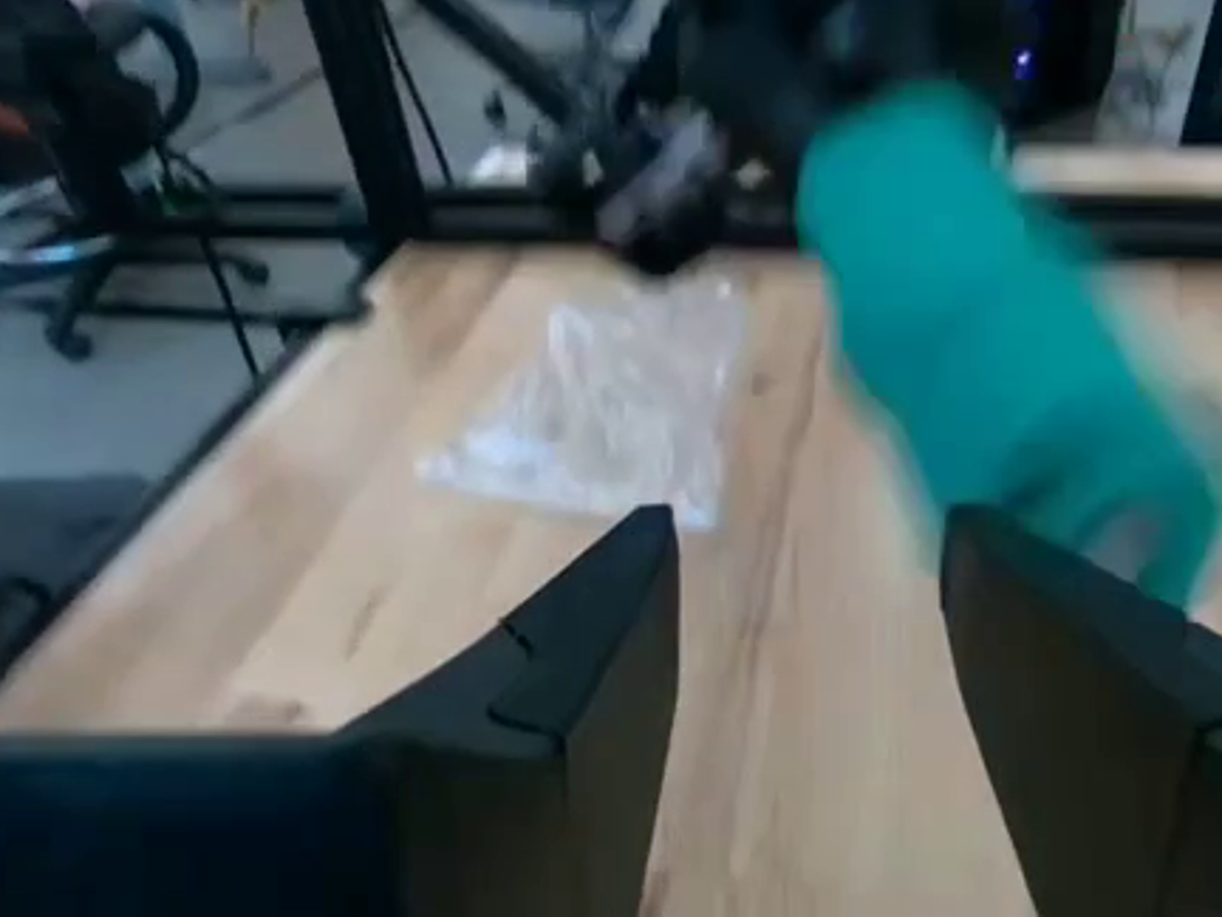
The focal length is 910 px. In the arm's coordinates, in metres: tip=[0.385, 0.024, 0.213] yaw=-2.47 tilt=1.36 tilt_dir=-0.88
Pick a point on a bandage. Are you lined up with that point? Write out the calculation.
Bandage: at (1014, 363)
Going straight down, the gripper lands: below the image
Error right in the image ≈ 0.027 m
Error up in the image ≈ 0.022 m
Image right, in the arm's axes = (cos(yaw), sin(yaw)) = (cos(-2.47), sin(-2.47)) = (-0.783, -0.622)
Image up, in the arm's axes = (-sin(yaw), cos(yaw)) = (0.622, -0.783)
Move = error right * image right + error up * image up = 0.027 * (-0.783, -0.622) + 0.022 * (0.622, -0.783) = (-0.007, -0.034) m
New position = tip + move = (0.385, 0.024) + (-0.007, -0.034) = (0.378, -0.010) m
Distance to move = sqrt((-0.007)^2 + (-0.034)^2) = 0.035 m
Lined up (within 0.02 m)? 0.035 >= 0.02, so no
